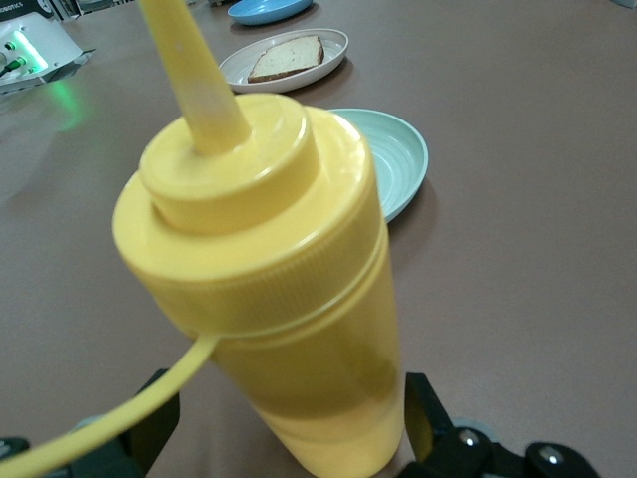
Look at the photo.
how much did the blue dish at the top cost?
can't tell from the photo

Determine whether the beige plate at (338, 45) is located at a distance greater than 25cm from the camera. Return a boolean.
true

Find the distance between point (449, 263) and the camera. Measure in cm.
26.6

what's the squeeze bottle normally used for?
dispensing sauces or condiments

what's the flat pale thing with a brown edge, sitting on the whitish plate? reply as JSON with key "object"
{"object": "slice of bread"}

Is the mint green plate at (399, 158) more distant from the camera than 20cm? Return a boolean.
true

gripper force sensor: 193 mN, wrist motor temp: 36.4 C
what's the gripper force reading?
The gripper force sensor reads 193 mN.

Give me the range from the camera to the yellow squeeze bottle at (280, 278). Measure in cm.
7.1

